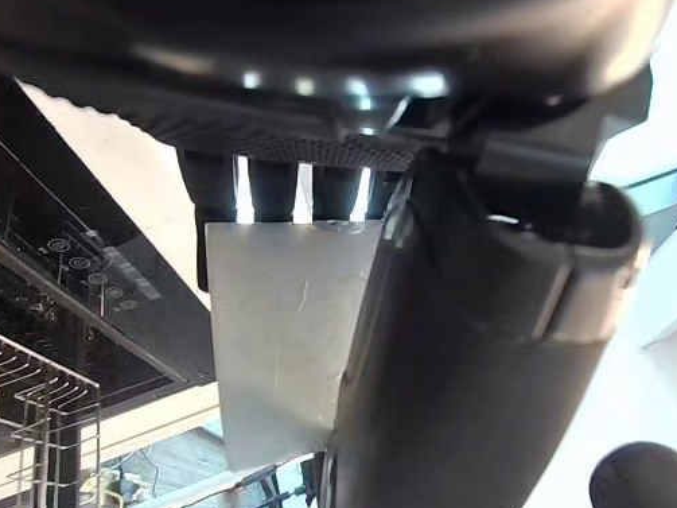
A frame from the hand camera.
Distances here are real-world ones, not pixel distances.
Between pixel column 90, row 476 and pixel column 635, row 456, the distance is 64.4 centimetres.
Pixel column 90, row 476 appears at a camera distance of 54.4 centimetres.
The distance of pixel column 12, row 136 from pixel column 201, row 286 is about 22.9 centimetres.
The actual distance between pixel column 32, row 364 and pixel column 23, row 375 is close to 2.2 centimetres.
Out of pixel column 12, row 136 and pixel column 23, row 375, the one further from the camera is pixel column 23, row 375.
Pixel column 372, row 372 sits 6.6 centimetres from the camera.
